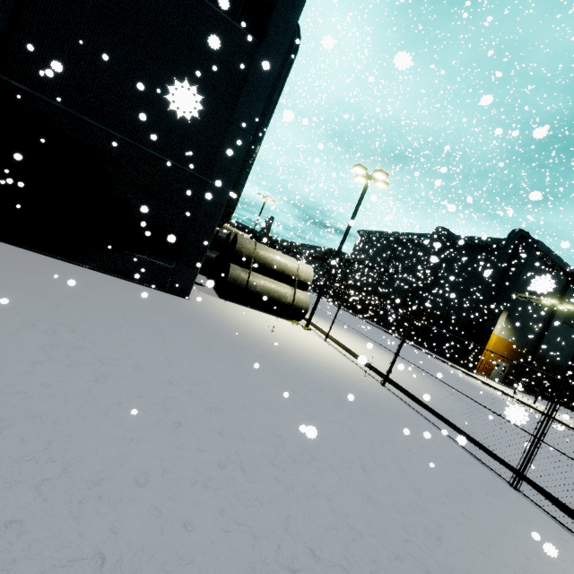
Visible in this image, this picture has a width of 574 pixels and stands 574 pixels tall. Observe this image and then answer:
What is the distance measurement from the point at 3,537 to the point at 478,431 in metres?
12.8

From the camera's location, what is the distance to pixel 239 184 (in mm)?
16641

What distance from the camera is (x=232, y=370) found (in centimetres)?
734

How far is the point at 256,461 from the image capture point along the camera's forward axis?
175 inches

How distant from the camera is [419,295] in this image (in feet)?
137

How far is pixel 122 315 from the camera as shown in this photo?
313 inches

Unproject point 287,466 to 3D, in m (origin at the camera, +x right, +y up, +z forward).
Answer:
(0.01, -2.90, 4.62)

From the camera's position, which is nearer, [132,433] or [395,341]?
[132,433]

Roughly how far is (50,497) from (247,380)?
4549mm

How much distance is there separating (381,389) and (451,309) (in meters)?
30.8

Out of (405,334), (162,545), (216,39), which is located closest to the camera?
(162,545)

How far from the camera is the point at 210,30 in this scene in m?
11.0

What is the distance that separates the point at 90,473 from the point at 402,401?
10.3 metres

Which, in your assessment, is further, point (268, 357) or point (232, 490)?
point (268, 357)

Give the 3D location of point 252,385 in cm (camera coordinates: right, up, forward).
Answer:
(-84, -239, 699)

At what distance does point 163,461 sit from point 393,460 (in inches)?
191

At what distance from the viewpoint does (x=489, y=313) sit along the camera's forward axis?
32719 mm

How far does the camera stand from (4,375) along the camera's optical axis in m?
4.08

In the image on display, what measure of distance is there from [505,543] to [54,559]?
21.8ft

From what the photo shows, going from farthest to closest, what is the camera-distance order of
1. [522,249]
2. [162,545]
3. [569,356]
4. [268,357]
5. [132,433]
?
1. [569,356]
2. [522,249]
3. [268,357]
4. [132,433]
5. [162,545]

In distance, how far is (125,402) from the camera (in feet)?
14.9

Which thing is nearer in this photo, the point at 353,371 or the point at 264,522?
the point at 264,522

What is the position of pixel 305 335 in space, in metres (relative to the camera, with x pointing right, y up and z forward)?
(0.99, -2.63, 15.43)
